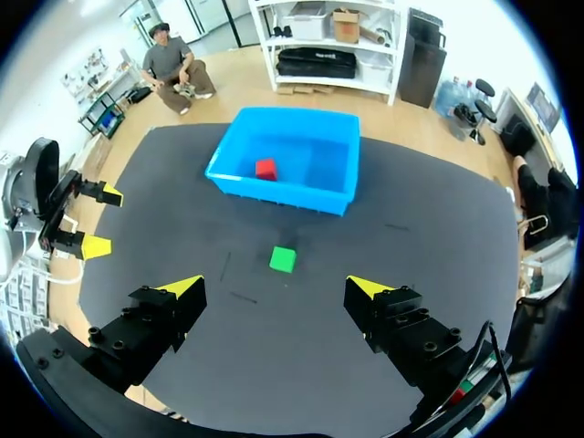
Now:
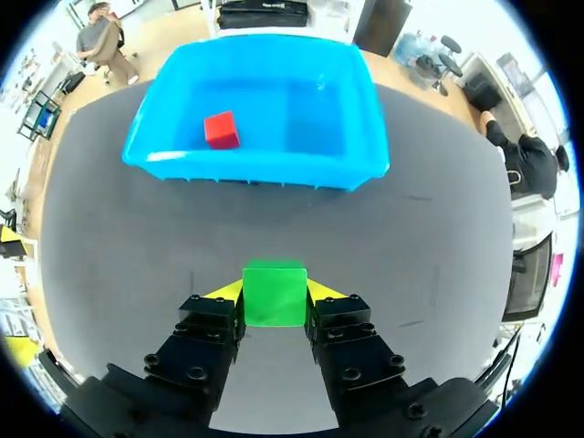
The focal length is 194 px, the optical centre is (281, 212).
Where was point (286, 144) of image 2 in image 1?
[306, 182]
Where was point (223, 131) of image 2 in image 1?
[266, 170]
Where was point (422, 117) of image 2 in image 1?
[418, 165]
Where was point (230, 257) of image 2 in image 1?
[257, 246]
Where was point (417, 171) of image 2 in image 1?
[402, 207]
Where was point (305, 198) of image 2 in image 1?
[311, 218]
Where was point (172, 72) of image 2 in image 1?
[239, 125]
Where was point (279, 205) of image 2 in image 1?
[294, 220]
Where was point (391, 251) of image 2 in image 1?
[368, 262]
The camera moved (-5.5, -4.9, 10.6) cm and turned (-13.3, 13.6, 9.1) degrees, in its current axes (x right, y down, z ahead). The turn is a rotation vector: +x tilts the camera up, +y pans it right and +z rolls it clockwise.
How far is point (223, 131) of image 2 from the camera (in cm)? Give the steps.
In image 1: (266, 170)
Lens distortion: too large to triangulate
Depth by eye ≈ 17.2 cm
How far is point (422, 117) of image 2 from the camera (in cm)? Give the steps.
In image 1: (418, 165)
Lens distortion: too large to triangulate
Depth by eye ≈ 22.2 cm
